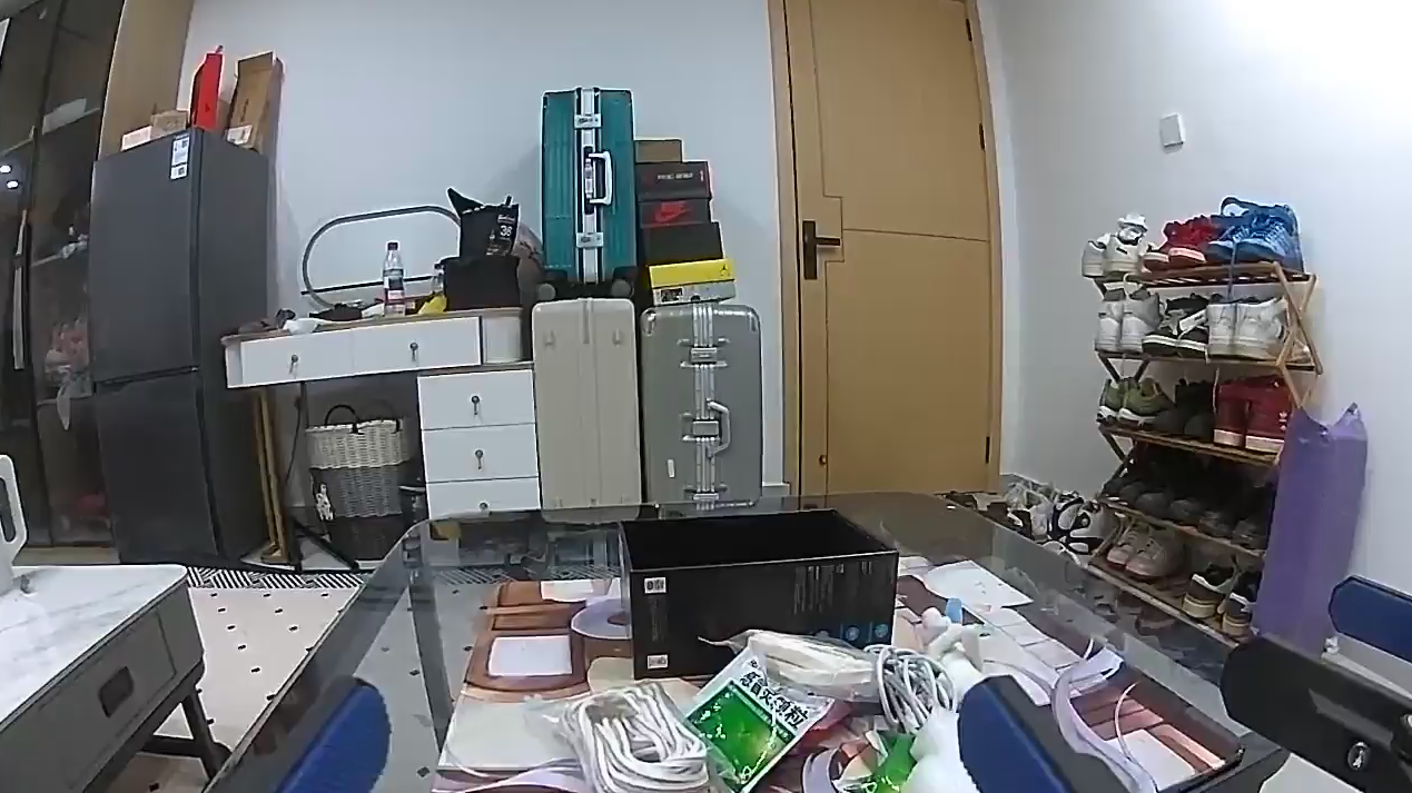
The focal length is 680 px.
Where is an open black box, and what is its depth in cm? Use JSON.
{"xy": [757, 591], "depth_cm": 41.6}
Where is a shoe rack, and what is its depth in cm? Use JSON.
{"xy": [1203, 420], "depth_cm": 131.2}
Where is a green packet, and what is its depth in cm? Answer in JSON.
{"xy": [757, 729], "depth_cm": 31.5}
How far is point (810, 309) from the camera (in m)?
2.419
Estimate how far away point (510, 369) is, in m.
1.894
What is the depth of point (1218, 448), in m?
1.225
